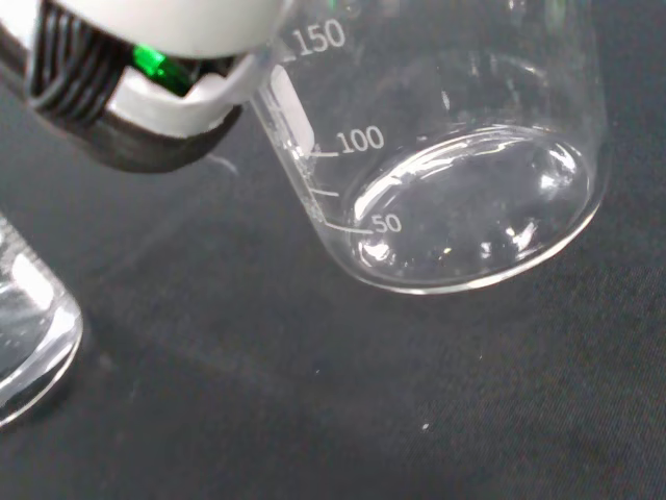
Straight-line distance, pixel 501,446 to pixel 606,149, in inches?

4.8 in

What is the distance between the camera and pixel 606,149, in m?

0.228 m

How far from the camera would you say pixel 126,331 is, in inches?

9.3 in

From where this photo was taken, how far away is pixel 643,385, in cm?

16.2 cm

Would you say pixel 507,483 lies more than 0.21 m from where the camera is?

No

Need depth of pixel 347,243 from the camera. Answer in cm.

22.4 cm

